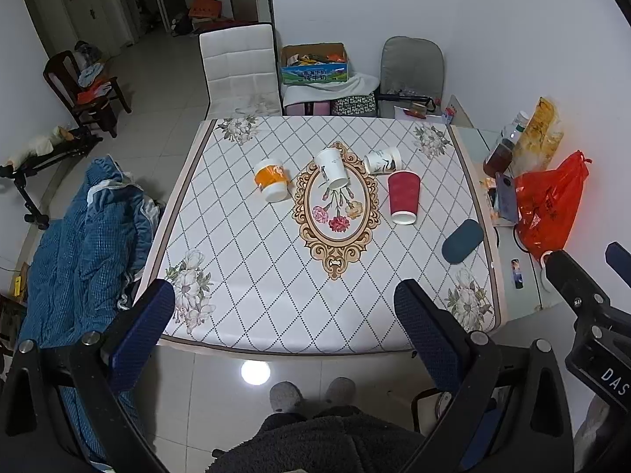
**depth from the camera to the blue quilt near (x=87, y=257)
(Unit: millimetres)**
872 millimetres

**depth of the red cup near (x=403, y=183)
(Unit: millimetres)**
608 millimetres

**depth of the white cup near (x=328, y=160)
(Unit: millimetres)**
675 millimetres

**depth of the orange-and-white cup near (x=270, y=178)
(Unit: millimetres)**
646 millimetres

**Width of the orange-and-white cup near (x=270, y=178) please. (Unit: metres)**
0.074 metres

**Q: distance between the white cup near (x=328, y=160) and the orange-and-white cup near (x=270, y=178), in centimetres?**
15.8 centimetres

